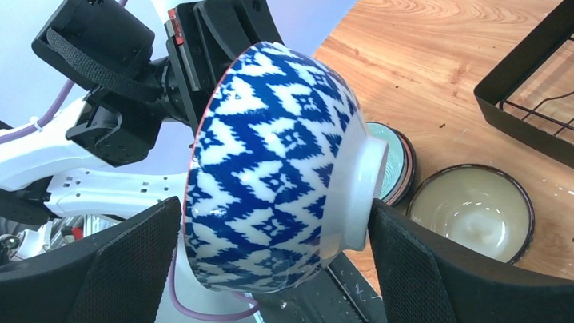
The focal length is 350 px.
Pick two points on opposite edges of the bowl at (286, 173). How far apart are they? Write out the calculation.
Real size ≈ 6.9 cm
Opposite edges: (193, 155), (377, 194)
Apparent size = sqrt((377 - 193)^2 + (194 - 155)^2) = 188 px
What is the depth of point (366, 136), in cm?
14.2
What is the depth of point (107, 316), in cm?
9.0
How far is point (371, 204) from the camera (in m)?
0.132
